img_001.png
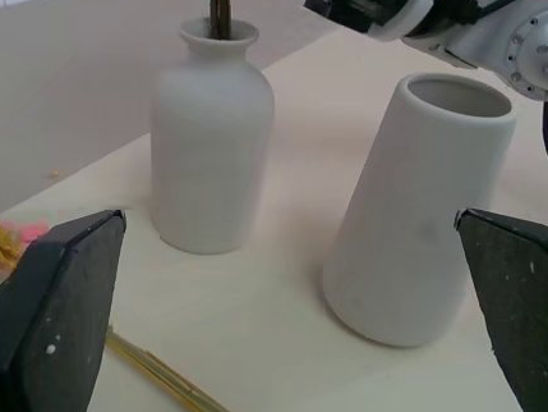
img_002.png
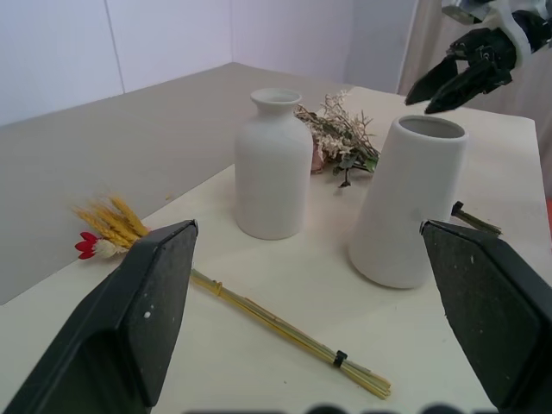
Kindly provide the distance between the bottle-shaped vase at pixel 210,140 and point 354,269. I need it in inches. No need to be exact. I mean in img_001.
4
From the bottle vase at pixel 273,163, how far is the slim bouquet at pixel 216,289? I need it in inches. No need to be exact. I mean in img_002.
5
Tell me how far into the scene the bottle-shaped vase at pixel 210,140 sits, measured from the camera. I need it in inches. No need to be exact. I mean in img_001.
11
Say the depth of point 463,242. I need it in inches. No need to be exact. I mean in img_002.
3
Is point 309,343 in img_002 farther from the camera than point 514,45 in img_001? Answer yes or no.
no
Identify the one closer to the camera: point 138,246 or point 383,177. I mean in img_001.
point 383,177
